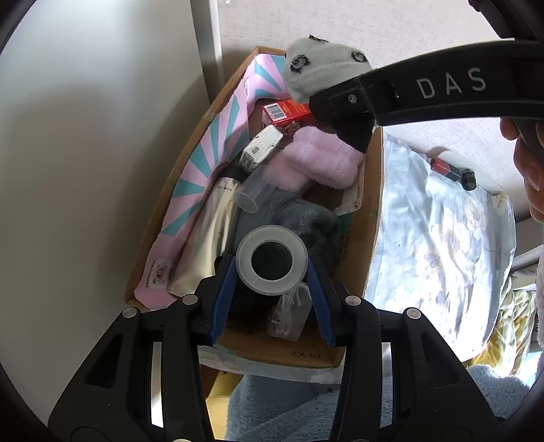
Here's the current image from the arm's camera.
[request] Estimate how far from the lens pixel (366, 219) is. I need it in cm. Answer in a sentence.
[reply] Pixel (366, 219) sits 18.0 centimeters from the camera.
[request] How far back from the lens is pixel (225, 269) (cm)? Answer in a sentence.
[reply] The depth of pixel (225, 269) is 10.6 centimeters.
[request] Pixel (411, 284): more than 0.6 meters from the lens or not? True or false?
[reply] False.
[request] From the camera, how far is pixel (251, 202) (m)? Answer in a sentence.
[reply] The camera is separated from pixel (251, 202) by 0.224 meters.
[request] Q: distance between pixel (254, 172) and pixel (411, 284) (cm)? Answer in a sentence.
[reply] The 3D distance between pixel (254, 172) and pixel (411, 284) comes to 28.5 centimeters.
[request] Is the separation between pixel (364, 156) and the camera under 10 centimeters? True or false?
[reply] False.
